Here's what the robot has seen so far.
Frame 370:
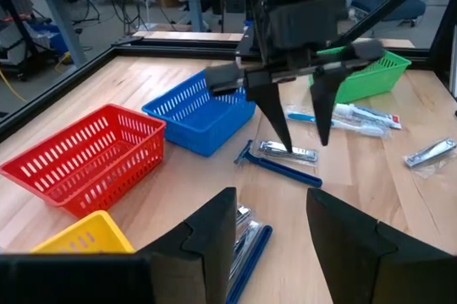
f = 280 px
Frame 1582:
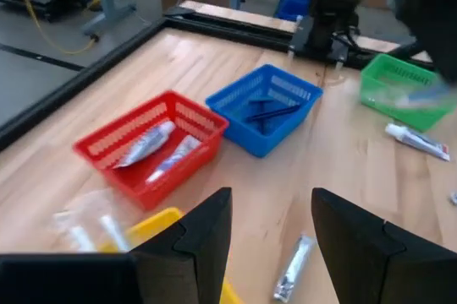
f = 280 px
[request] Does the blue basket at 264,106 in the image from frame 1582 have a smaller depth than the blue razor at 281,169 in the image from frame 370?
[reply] No.
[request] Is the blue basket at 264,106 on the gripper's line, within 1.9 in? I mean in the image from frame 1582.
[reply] Yes.
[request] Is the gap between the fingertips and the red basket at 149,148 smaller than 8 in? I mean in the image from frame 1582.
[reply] No.
